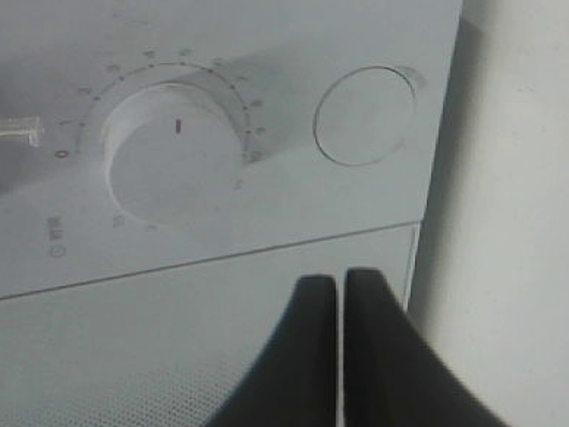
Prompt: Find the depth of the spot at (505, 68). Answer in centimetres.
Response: It's roughly 22.3 cm from the lens.

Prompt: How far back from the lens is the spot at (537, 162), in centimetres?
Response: The depth is 21.0 cm.

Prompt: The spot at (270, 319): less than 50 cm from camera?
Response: Yes.

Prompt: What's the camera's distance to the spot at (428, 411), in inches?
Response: The spot at (428, 411) sits about 3.2 in away.

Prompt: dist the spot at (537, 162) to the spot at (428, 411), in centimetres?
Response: Roughly 14.7 cm.

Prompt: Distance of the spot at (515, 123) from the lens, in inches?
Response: About 8.6 in from the camera.

